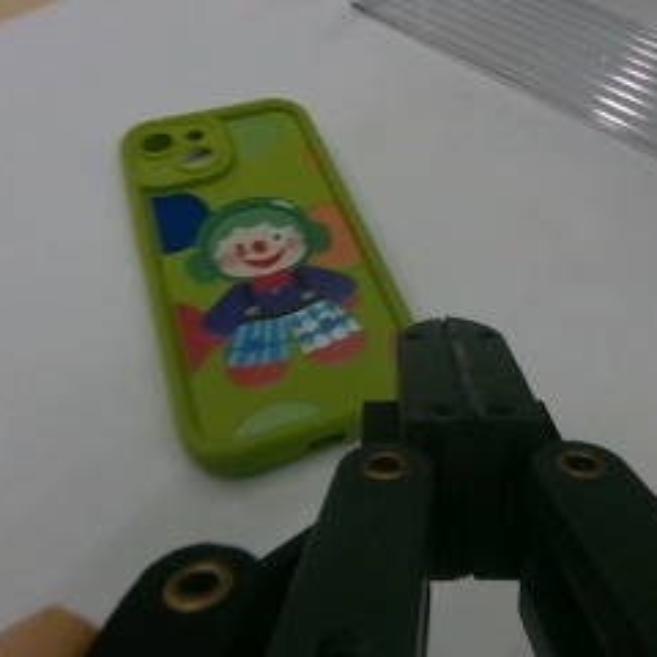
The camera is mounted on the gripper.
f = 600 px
| the case real width | 3.0 inches |
| the case depth | 7.8 inches |
